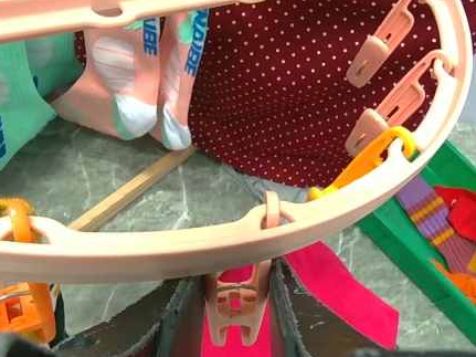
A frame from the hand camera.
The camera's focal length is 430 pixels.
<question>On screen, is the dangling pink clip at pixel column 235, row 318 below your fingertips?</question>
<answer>Yes.</answer>
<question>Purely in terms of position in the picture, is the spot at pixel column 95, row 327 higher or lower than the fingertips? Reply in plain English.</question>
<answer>The spot at pixel column 95, row 327 is lower in the picture.</answer>
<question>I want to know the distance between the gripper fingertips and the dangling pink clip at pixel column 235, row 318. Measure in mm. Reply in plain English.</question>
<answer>The dangling pink clip at pixel column 235, row 318 is located 20 mm from the end effector's fingertips.</answer>
